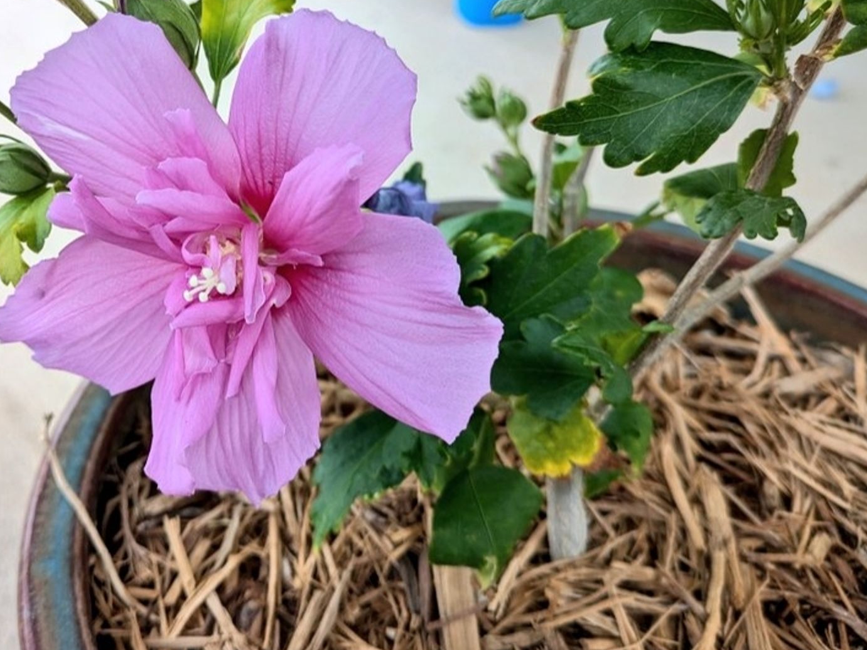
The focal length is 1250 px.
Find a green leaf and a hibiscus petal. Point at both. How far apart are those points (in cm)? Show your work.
Green leaf: at (616, 4), depth ≈ 22.7 cm
Hibiscus petal: at (120, 108), depth ≈ 21.8 cm
Gap across the image ≈ 9.1 cm
Depth gap = 22.7 − 21.8 = 0.9 cm
Distance = √(gap across the image² + depth gap²) = √(9.1² + 0.9²) = 9.1 cm
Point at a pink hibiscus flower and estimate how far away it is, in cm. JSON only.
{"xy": [240, 248], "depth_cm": 21.9}
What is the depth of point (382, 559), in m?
0.33
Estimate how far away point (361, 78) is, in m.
0.21
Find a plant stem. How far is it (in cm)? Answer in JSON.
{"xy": [572, 485], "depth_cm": 31.1}
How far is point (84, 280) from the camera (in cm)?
22.7
